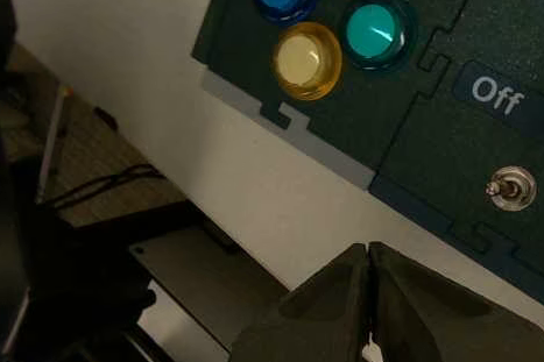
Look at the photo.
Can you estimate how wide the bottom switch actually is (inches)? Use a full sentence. For the bottom switch, the width is 0.7 inches.
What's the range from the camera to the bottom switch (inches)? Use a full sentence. The bottom switch sits 7.3 inches from the camera.
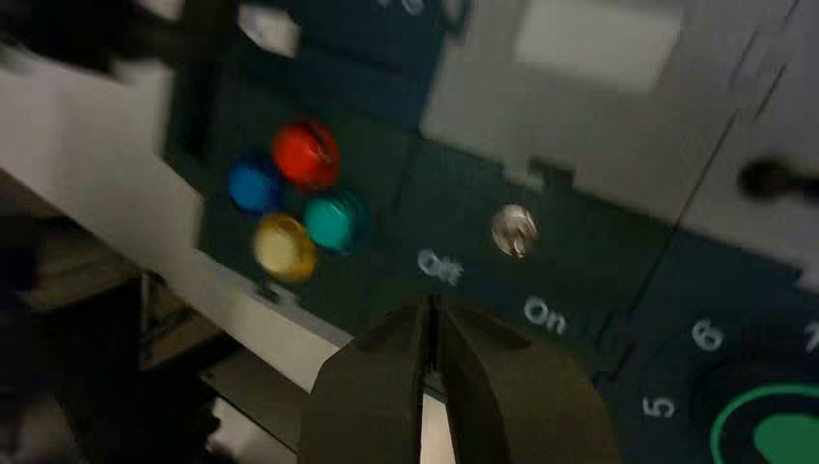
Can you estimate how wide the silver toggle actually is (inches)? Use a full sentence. For the silver toggle, the width is 0.7 inches.
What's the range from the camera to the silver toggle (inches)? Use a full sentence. The silver toggle sits 6.4 inches from the camera.
